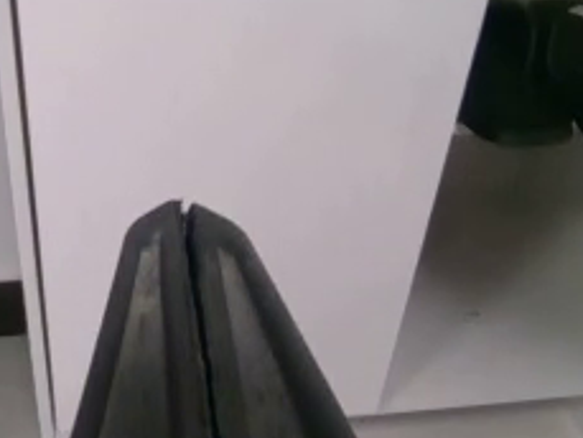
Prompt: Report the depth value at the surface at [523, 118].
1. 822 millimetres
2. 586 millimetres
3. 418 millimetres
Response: 2

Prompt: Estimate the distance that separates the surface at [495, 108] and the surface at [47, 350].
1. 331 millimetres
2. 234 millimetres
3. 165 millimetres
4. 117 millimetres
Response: 1

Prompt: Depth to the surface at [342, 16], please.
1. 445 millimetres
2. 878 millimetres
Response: 1

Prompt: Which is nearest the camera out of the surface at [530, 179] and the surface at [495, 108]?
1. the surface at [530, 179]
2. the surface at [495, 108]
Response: 2

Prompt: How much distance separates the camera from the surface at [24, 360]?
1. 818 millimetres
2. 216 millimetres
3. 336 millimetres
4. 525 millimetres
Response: 1

